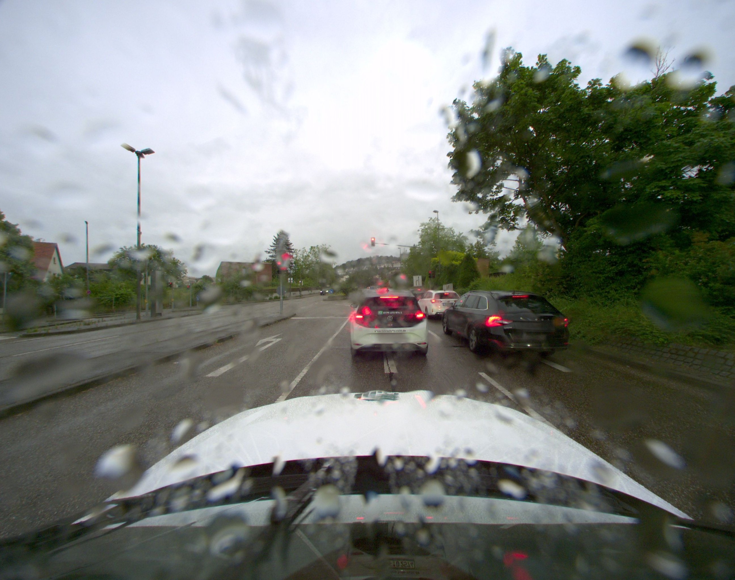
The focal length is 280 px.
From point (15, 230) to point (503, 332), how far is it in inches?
1821

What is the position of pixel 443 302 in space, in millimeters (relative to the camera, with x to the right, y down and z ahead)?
(3376, 645, 13067)

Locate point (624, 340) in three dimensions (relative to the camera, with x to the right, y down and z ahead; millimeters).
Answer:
(5849, 1189, 6390)

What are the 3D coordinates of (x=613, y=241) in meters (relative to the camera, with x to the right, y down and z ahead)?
(7.31, -1.39, 8.33)

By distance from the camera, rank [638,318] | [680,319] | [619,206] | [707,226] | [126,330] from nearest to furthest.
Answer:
[680,319] < [638,318] < [707,226] < [619,206] < [126,330]

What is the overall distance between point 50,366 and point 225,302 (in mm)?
36160

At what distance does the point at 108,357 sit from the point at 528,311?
29.0ft

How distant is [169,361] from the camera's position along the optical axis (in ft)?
20.1

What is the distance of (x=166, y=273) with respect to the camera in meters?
67.8

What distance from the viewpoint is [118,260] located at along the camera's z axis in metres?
65.5

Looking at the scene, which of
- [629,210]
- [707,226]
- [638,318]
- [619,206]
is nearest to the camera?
[638,318]

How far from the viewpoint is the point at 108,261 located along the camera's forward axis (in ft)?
208

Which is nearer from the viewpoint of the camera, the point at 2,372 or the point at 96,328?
the point at 2,372

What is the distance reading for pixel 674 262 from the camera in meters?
6.88

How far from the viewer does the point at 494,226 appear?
49.1 ft

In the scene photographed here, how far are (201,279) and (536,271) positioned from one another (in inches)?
1606

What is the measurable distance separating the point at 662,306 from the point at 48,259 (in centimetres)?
6616

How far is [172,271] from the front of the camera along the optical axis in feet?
222

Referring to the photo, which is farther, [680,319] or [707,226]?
[707,226]

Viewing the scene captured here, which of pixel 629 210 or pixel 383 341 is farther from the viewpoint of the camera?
pixel 629 210

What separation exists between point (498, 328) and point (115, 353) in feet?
28.0

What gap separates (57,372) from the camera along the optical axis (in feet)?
16.2

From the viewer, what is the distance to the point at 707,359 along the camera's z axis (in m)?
4.71
